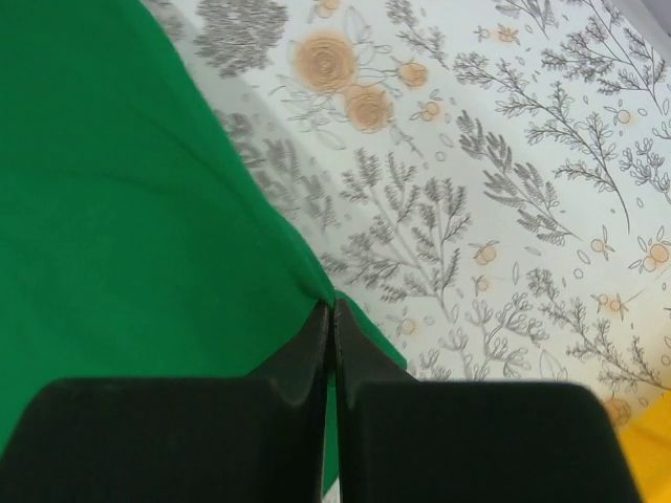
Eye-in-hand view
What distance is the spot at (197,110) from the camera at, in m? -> 0.240 m
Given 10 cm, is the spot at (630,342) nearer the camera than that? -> nope
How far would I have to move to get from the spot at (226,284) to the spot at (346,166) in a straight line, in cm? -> 10.4 cm
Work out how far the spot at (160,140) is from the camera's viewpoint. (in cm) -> 24.1 cm
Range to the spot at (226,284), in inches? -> 9.1 in
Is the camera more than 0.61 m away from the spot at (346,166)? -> nope
